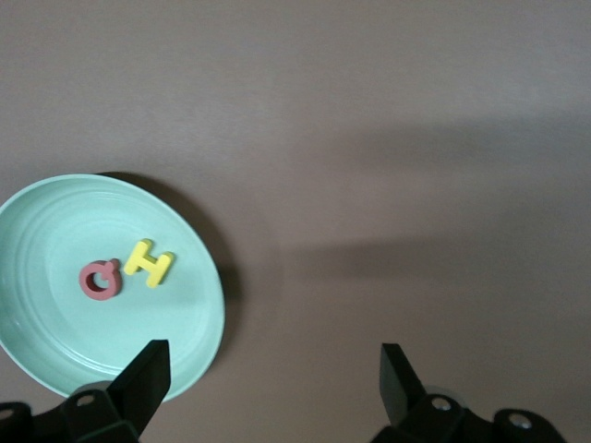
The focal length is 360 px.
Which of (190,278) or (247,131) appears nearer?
(247,131)

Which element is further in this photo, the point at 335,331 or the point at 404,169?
the point at 335,331

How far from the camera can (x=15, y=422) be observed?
0.308 feet

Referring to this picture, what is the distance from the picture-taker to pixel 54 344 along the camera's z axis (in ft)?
1.017

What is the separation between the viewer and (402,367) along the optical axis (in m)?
0.127

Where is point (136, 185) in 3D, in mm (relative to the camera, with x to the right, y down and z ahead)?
(-116, -28, 255)

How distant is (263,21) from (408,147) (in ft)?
0.445

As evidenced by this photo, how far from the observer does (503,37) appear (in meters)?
0.240

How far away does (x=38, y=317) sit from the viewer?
1.003ft

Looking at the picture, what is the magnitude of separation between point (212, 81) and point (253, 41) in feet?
0.132

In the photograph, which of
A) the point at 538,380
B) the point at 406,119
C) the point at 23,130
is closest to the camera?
the point at 406,119

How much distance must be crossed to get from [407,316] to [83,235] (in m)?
0.273

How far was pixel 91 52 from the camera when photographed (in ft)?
0.854

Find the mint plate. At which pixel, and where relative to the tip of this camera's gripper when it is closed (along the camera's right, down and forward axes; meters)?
(198, 356), offset (-0.072, 0.046, 0.129)

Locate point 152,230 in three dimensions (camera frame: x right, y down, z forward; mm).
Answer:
(-115, 4, 281)

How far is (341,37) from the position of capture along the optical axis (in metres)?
0.247

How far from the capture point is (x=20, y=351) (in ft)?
0.984

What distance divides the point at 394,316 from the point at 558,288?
0.422ft
